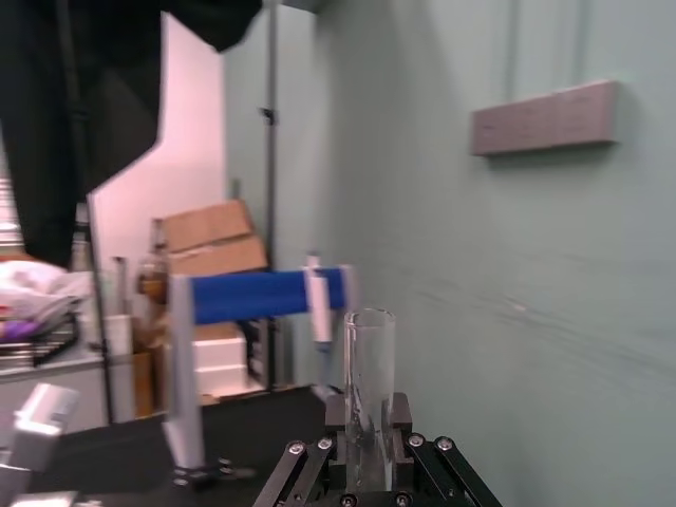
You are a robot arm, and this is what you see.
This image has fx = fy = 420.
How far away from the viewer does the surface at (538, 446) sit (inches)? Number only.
30.5
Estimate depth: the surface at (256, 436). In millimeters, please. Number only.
679
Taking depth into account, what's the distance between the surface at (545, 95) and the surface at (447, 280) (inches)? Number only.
17.0
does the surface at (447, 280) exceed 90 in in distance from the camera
nope
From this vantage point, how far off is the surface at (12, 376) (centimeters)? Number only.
103.3
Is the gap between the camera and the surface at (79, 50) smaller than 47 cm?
nope
